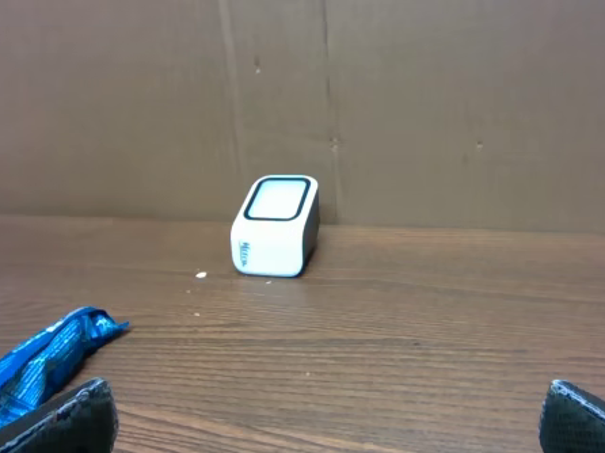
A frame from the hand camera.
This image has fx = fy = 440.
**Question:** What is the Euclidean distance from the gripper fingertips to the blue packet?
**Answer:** 35.0 cm

